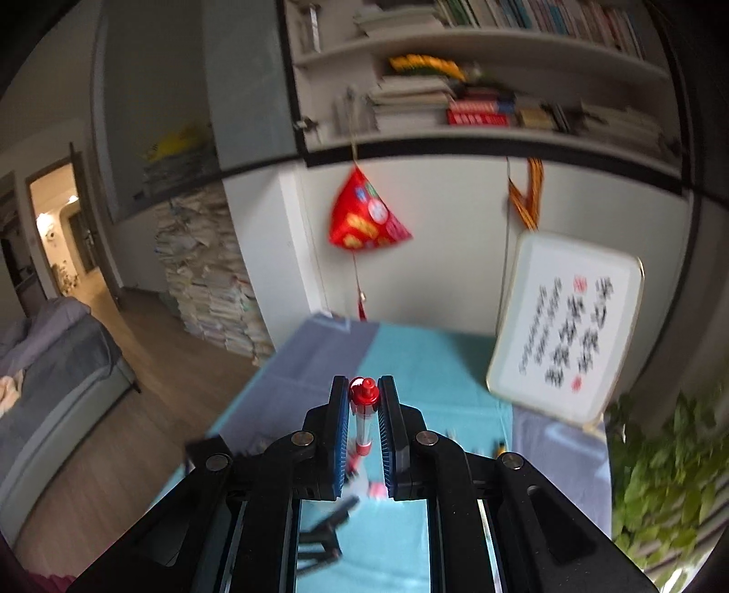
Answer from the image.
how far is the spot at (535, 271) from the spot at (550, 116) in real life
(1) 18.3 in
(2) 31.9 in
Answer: 1
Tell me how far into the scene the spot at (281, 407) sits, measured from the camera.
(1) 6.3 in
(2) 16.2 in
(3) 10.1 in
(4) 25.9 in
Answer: 2
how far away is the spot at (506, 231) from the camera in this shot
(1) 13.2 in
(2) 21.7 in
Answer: 2
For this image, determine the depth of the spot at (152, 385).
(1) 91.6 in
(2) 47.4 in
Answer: 2
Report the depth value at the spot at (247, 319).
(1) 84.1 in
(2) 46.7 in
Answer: 2
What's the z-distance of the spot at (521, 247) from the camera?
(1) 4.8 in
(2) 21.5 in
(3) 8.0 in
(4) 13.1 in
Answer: 4
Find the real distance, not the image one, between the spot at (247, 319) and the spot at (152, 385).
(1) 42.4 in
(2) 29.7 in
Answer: 2
